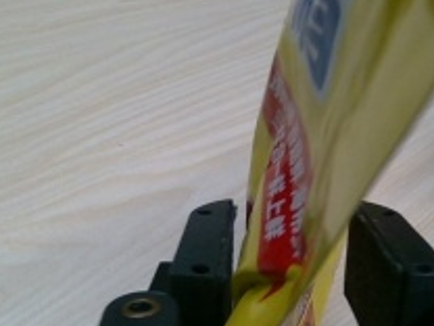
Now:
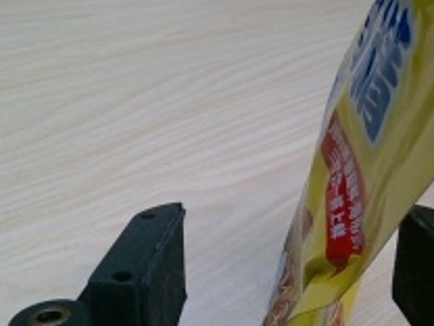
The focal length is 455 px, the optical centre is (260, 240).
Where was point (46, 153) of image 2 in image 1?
out of view
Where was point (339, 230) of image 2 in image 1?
[275, 228]
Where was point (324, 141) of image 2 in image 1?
[266, 100]
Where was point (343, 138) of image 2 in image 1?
[286, 94]
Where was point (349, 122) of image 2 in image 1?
[292, 69]
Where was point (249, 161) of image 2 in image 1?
[212, 139]
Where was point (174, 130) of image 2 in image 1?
[127, 106]
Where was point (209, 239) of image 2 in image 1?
[164, 229]
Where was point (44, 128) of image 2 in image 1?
out of view
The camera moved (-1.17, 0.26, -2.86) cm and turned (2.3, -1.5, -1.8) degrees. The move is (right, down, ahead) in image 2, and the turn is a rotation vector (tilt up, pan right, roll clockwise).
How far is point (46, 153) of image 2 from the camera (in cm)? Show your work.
In image 1: out of view, so can't triangulate
Depth by eye ≈ 25.9 cm
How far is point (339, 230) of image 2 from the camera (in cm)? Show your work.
In image 1: (275, 228)
Lens distortion: small
Corrected for the turn = (275, 228) rotated by (-2.3, 1.5, 1.8) degrees = (287, 247)
Parallax in x = 287 − 339 = -52 px
Pixels from centre = 287 − 260 = 27 px
Depth = (focal length × move right − pixels from centre × move ahead) / parallax = (455 × (-1.17) − 27 × (-2.86)) / (-52) = (-532.35 − (-77.22)) / (-52) = -455.13 / (-52) = 8.8 cm
